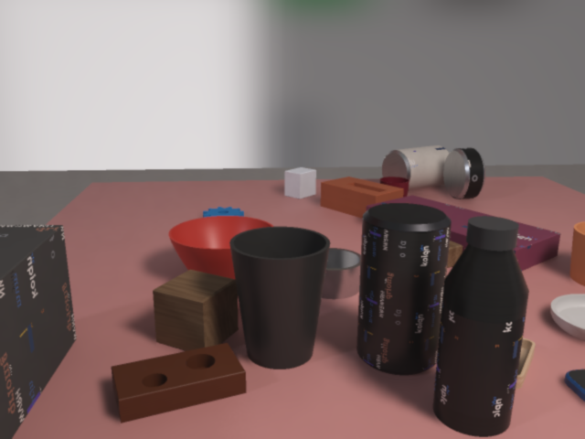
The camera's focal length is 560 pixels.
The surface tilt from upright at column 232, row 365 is 90°.
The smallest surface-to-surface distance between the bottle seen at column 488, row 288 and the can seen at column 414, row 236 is 2.5 cm.
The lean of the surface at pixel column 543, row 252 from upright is 0°.
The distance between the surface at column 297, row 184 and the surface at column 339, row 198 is 10.0 cm.
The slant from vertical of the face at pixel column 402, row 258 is 0°.
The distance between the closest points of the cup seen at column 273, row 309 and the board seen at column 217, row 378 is 1.5 cm.
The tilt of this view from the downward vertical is 73°.
